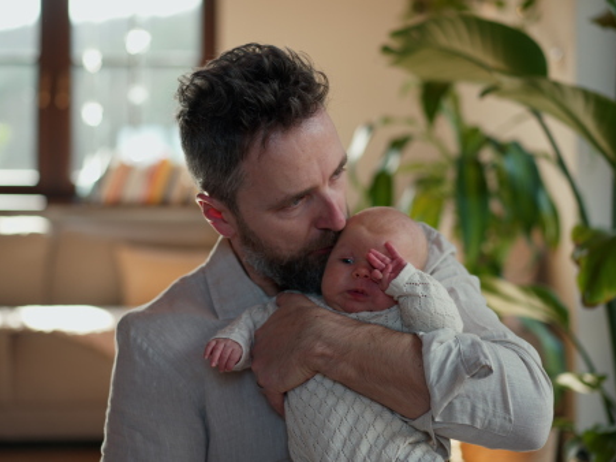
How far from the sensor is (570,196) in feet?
12.7

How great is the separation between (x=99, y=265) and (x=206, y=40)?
187 centimetres

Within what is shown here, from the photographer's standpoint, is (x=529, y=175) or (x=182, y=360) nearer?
(x=182, y=360)

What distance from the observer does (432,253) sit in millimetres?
1539

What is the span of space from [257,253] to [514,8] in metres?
3.44

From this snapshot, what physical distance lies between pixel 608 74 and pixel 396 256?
260 cm

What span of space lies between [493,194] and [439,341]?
2566 millimetres

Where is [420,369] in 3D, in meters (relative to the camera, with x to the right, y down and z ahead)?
(0.15, 0.18, 1.25)

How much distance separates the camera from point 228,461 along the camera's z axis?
4.92ft

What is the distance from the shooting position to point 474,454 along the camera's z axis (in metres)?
2.33

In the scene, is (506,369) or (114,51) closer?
(506,369)

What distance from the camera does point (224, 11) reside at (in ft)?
19.7

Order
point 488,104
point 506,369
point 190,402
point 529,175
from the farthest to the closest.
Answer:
point 488,104
point 529,175
point 190,402
point 506,369

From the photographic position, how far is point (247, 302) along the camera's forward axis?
62.5 inches

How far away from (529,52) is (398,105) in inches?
150

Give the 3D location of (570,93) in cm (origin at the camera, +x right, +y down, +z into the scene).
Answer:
(59, -31, 217)

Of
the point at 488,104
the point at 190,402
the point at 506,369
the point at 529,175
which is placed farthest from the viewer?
the point at 488,104

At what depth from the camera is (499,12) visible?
4.87 metres

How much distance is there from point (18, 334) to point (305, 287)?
2.89 meters

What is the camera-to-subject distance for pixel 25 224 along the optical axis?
196 inches

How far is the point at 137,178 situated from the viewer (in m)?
5.64

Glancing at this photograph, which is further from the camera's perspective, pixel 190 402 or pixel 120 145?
pixel 120 145

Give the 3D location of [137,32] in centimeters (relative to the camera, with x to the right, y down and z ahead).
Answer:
(-108, -126, 606)
